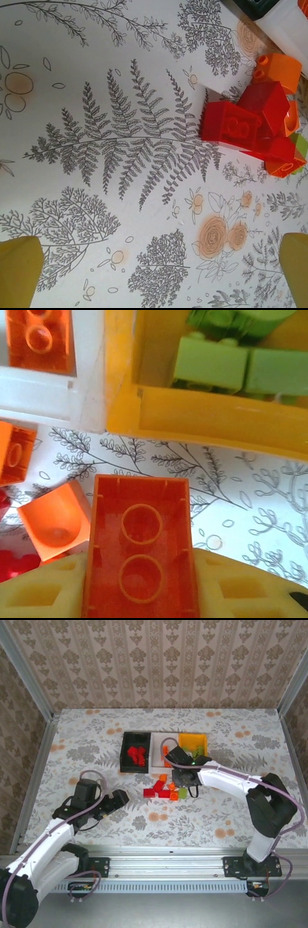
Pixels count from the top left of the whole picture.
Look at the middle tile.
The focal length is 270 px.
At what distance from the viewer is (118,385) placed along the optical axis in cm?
10.4

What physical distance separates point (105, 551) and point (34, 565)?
0.274 ft

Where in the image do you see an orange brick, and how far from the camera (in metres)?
(140,530), 0.086 metres

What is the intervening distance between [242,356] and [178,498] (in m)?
0.076

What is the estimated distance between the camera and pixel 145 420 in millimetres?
120

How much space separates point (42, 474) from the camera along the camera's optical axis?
0.155m

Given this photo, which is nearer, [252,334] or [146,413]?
[146,413]

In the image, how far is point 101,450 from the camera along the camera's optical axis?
0.157 metres

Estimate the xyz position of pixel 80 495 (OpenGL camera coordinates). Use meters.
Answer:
(-0.041, -0.018, -0.147)

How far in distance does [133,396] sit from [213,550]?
0.340ft

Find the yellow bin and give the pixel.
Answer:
[223, 426]

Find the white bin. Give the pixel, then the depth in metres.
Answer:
[0, 377], 0.111 metres

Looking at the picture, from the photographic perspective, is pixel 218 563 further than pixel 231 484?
No

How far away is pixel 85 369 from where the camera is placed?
10.0 centimetres

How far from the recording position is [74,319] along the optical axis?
86mm

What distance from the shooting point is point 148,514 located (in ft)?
0.274

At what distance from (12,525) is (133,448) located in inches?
3.36

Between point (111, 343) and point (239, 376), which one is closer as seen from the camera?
point (111, 343)

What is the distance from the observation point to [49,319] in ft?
0.425

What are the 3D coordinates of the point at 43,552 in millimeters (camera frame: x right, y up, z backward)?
(-58, -47, -138)
